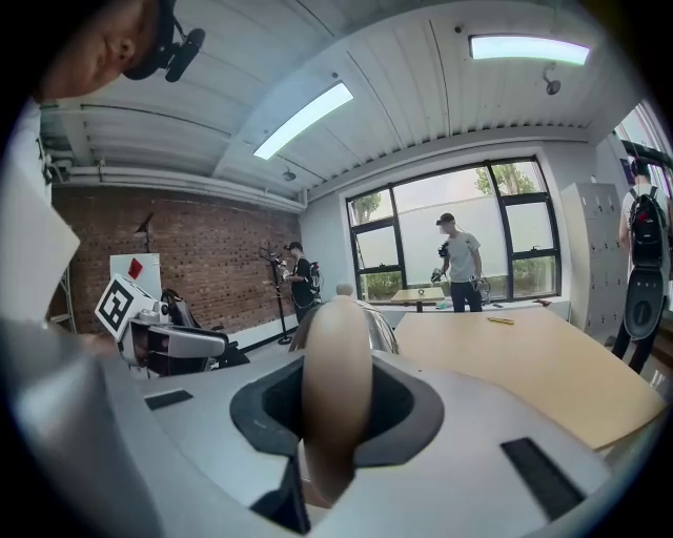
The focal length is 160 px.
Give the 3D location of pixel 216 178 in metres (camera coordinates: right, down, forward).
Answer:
(-1.795, -1.325, 1.762)

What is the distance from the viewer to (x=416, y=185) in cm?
233.5

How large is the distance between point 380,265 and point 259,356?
2510mm

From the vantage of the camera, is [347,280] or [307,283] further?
[347,280]

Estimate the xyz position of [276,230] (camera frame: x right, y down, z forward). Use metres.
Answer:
(-1.233, -0.748, 2.879)

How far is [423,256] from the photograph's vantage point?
2398 mm

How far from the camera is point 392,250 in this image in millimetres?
2671

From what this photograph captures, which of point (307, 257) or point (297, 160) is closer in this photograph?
point (297, 160)

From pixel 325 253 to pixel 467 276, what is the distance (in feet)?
7.790

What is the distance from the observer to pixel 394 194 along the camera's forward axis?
253.1cm

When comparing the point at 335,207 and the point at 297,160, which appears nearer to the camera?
the point at 297,160

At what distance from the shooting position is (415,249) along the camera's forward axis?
245.4 centimetres

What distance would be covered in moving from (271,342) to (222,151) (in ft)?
9.958

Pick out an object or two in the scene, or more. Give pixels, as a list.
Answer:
- beige handle (334, 347)

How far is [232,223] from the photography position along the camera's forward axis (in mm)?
2208

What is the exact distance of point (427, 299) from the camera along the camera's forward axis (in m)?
1.627

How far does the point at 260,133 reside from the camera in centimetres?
142.8

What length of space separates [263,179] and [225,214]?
0.899 meters
